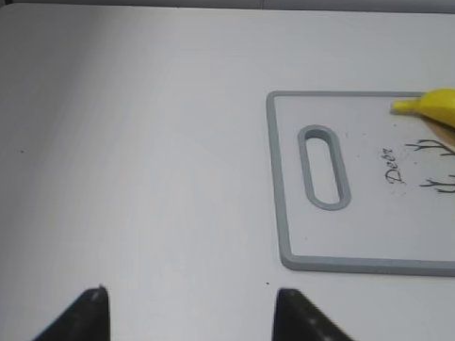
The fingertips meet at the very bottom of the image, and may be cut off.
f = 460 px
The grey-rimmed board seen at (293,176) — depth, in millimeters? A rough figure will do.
About 445 mm.
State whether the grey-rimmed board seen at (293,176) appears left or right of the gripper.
Right.
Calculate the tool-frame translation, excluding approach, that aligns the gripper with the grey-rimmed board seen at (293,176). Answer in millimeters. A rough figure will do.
Right by 103 mm, then down by 62 mm.
